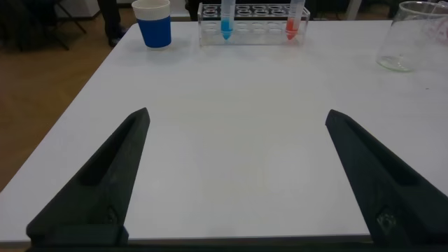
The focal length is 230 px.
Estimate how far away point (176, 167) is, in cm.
27.4
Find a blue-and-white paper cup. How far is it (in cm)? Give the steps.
Pixel: (151, 10)
Edges: (139, 25), (169, 24)
Apparent size = sqrt((169 - 139)^2 + (25 - 24)^2) = 30 px
True size ≈ 6.2 cm
Distance from the camera = focal length * true size / apparent size = 230 * 6.2 / 30 = 47.5 cm
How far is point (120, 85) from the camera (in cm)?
40.3
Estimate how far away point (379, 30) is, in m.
0.59
